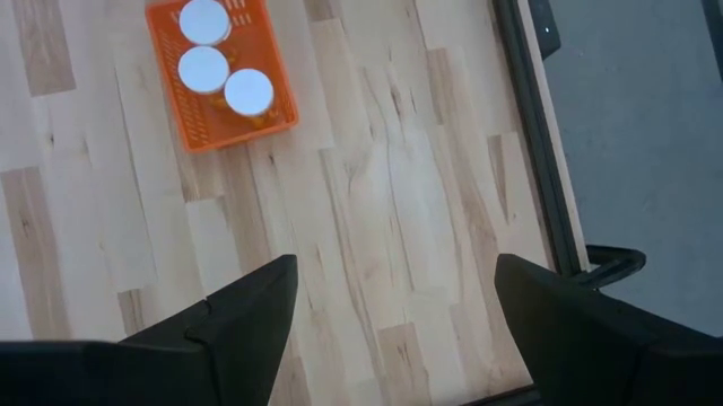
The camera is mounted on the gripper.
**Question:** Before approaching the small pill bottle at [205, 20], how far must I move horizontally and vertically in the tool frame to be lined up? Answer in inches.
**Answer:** Left by 6.3 inches and up by 3.9 inches.

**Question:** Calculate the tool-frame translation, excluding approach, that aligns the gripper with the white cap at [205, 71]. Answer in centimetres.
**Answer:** Left by 15.8 centimetres and up by 5.3 centimetres.

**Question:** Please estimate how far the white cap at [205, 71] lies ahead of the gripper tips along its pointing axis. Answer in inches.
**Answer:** Approx. 10.5 inches.

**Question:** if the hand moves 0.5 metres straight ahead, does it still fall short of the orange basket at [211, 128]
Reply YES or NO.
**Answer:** NO.

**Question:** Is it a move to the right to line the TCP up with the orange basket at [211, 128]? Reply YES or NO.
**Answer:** NO.

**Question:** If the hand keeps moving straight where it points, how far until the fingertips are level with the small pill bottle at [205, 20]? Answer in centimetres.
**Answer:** Approx. 28.7 centimetres.

